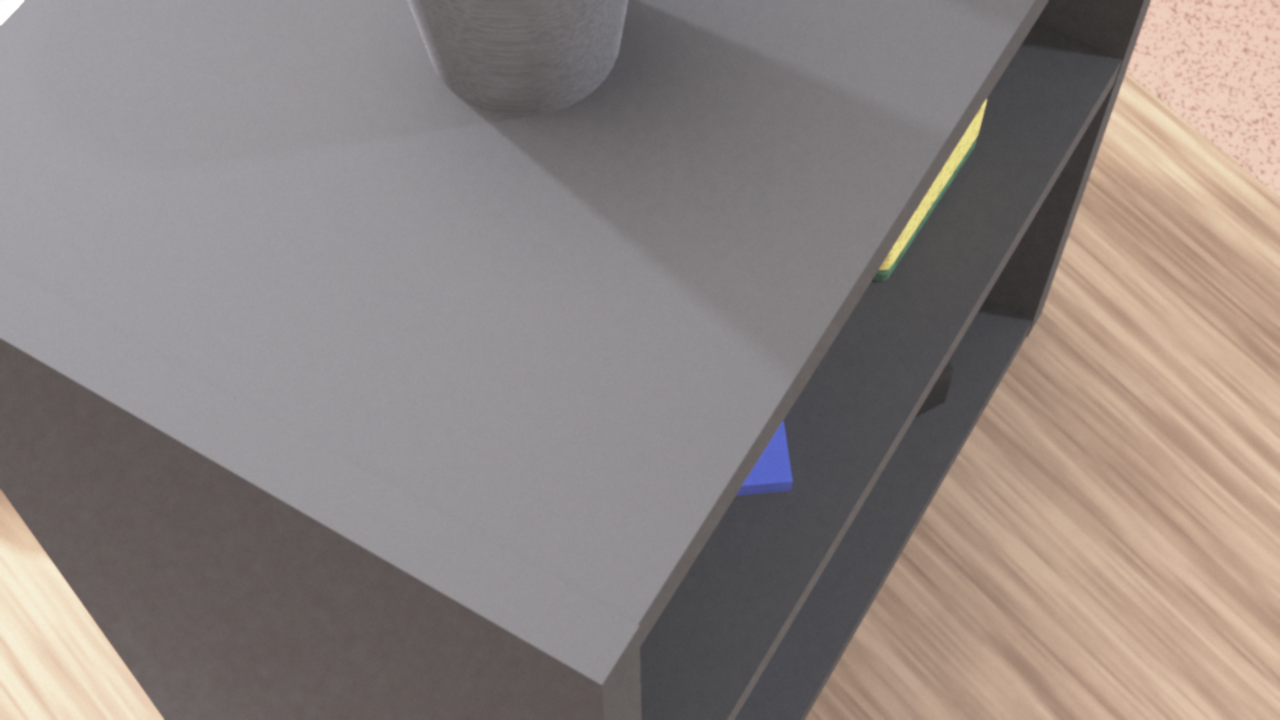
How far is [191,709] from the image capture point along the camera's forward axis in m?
0.685

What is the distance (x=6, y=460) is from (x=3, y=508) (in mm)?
330

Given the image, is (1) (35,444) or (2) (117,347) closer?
(2) (117,347)

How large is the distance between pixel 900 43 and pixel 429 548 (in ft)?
0.548

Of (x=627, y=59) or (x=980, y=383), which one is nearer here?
(x=627, y=59)

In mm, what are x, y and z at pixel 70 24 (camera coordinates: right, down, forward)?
(-137, -80, 464)

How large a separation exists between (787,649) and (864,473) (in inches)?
7.43

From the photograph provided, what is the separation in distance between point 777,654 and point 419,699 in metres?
0.324

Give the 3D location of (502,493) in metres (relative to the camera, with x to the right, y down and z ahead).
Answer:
(-0.029, 0.028, 0.404)

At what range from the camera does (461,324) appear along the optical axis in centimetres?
42.3

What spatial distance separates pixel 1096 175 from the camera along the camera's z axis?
90.9 centimetres

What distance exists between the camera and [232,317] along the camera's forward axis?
0.425 metres

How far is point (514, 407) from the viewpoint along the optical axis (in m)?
0.413

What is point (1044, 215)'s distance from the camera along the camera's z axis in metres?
0.789

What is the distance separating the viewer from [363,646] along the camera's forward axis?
0.467m

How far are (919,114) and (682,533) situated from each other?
0.392ft

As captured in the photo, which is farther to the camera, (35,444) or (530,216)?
(35,444)

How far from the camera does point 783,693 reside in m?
0.774

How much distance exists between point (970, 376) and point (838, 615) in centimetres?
12.7

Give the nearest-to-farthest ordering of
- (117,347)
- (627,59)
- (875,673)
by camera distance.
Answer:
1. (117,347)
2. (627,59)
3. (875,673)

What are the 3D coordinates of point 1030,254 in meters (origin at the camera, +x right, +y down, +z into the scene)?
(0.165, -0.045, 0.816)

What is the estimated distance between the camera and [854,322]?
0.639m

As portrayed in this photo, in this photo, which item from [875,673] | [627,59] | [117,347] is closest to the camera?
[117,347]
